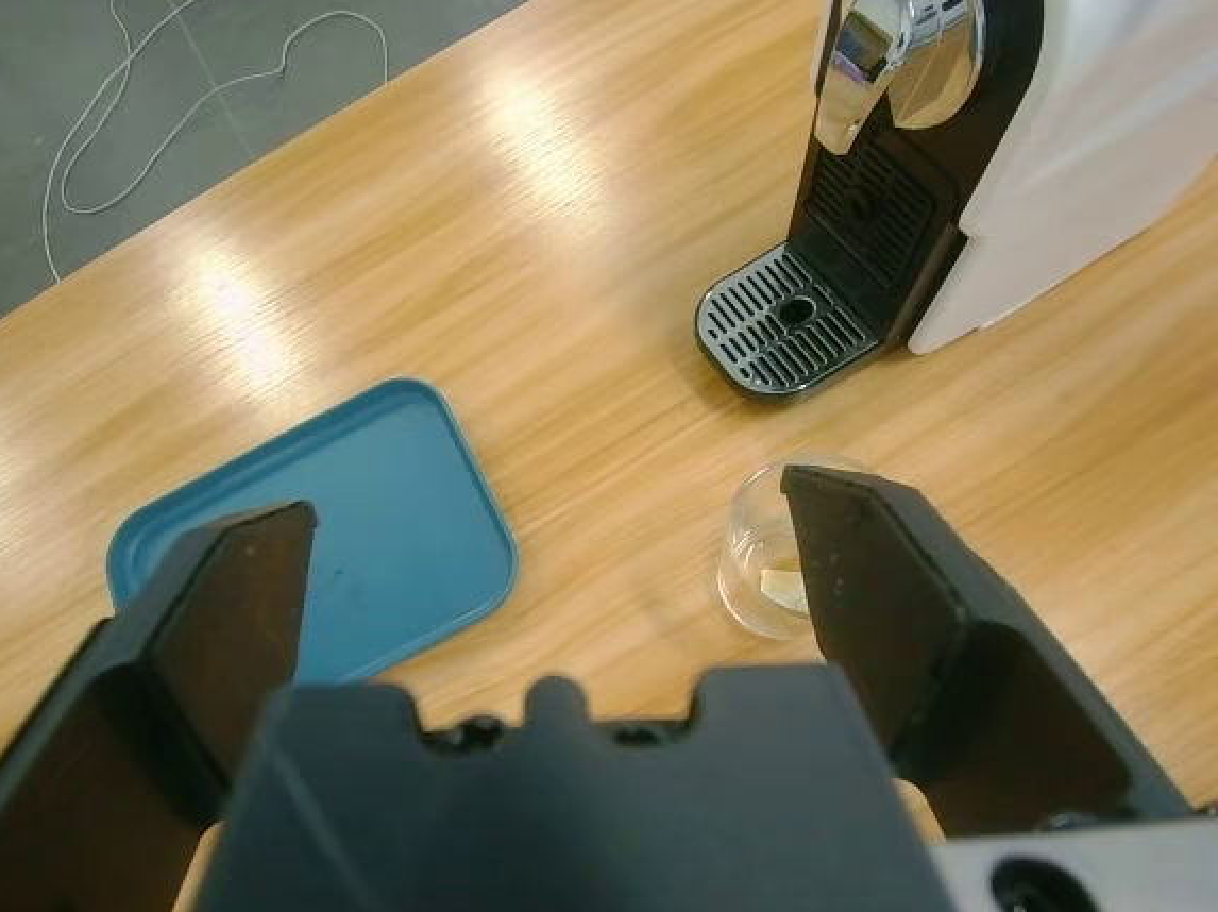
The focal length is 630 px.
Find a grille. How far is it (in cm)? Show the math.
Position in the image: (776, 330)
Opposite edges: (728, 277), (822, 379)
Span in the image = √((822 − 728)² + (379 − 277)²) = 139 px
True span ≈ 8.1 cm
Depth = focal length × true span ÷ span in the image = 630 × 8.1 ÷ 139 = 36.7 cm
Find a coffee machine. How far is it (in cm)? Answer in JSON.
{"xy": [1002, 134], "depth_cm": 21.5}
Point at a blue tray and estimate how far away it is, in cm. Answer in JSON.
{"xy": [413, 549], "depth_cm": 37.6}
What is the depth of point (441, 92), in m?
0.482
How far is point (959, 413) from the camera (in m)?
0.346
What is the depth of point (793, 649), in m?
0.327
